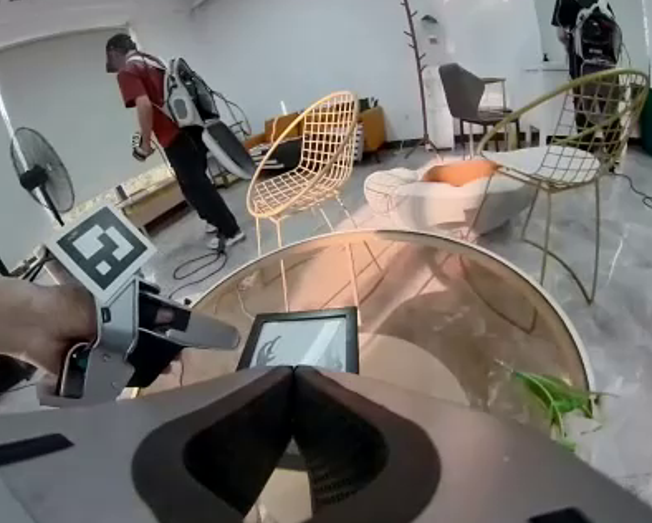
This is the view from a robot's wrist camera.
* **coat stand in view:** Yes
